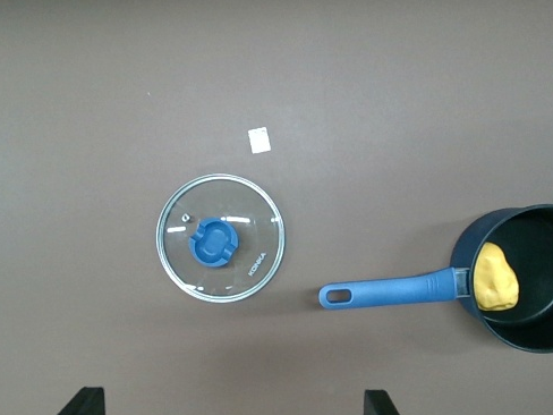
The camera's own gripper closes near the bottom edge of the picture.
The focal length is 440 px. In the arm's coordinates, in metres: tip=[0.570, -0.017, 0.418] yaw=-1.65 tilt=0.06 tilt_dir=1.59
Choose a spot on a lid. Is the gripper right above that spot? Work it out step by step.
Lid: at (221, 238)
Going straight down, the gripper lands at: (277, 247)
Error right in the picture ≈ -0.068 m
Error up in the picture ≈ 0.019 m
Picture right, in the arm's axes = (cos(yaw), sin(yaw)) = (cos(-1.65), sin(-1.65)) = (-0.079, -0.997)
Picture up, in the arm's axes = (-sin(yaw), cos(yaw)) = (0.997, -0.079)
Move = error right * picture right + error up * picture up = -0.068 * (-0.079, -0.997) + 0.019 * (0.997, -0.079) = (0.024, 0.066) m
Goal = tip + move = (0.570, -0.017) + (0.024, 0.066) = (0.594, 0.049) m
Length of the move = sqrt(0.024^2 + 0.066^2) = 0.070 m
Lined up (within 0.02 m)? 0.070 >= 0.02, so no
